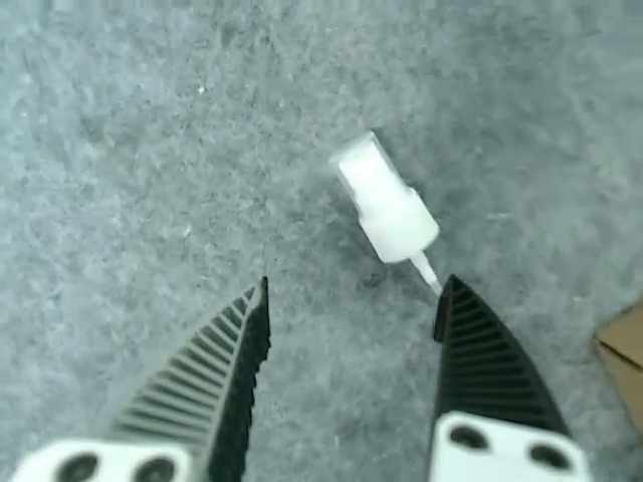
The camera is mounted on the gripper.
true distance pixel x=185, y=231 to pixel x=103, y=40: 64 millimeters.
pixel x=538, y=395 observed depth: 88 millimeters.
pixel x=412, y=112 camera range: 150 millimeters.
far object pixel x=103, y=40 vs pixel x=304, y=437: Pixel x=304, y=437.
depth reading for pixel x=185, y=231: 157 millimeters.
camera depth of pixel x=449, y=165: 155 millimeters.
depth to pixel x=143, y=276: 161 millimeters.
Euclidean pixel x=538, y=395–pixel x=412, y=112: 96 millimeters.
